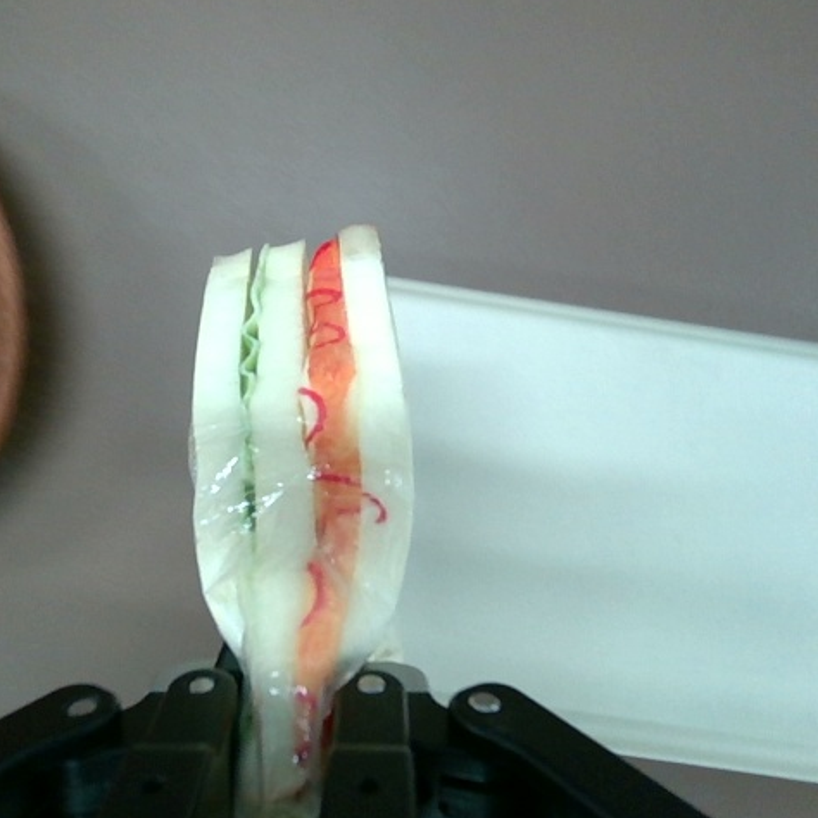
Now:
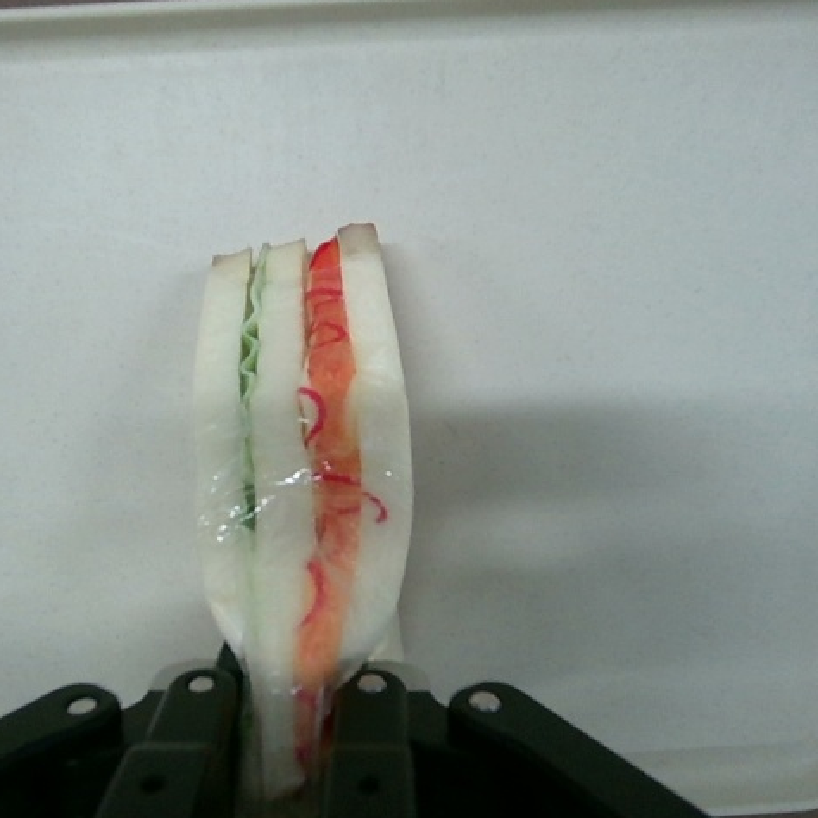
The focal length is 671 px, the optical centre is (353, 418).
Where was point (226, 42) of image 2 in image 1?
[622, 327]
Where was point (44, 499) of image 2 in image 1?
[461, 531]
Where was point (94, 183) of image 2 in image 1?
[536, 380]
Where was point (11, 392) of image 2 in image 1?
[461, 473]
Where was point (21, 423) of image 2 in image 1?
[462, 490]
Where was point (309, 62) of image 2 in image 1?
[660, 345]
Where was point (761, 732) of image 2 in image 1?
[805, 737]
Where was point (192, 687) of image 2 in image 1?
on the gripper
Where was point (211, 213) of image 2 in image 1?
[590, 407]
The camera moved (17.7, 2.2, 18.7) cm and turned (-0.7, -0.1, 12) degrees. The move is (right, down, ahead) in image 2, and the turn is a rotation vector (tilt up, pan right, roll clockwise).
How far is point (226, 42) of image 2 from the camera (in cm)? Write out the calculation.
Match in image 1: (622, 327)
Lens distortion: small
Without the rotation = (622, 327) rotated by (0.7, 0.1, -12) degrees = (598, 264)
Disparity in x = 598 - 226 = 372 px
Pixels from centre = 598 - 353 = 245 px
Depth = (focal length × move right - pixels from centre × move ahead) / disparity = (671 × 17.7 - 245 × 18.7) / 372 = (11876.7 - 4581.5) / 372 = 7295.2 / 372 = 19.6 cm
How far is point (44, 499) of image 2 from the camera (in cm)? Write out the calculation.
Match in image 1: (461, 531)
Lens distortion: small
Without the rotation = (461, 531) rotated by (0.7, 0.1, -12) degrees = (482, 498)
Disparity in x = 482 - 44 = 438 px
Pixels from centre = 482 - 353 = 129 px
Depth = (focal length × move right - pixels from centre × move ahead) / disparity = (671 × 17.7 - 129 × 18.7) / 438 = (11876.7 - 2412.3) / 438 = 9464.4 / 438 = 21.6 cm
